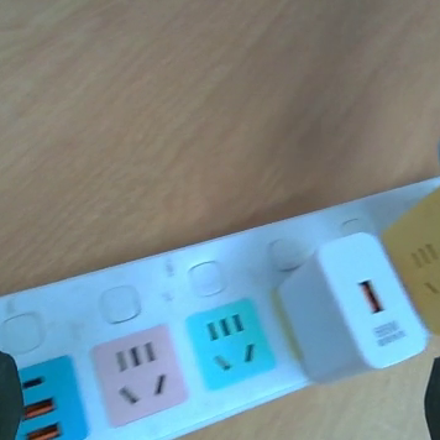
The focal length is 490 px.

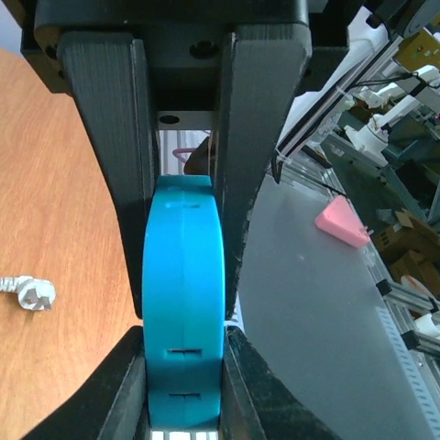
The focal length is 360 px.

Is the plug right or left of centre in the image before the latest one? right
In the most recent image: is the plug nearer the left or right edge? left
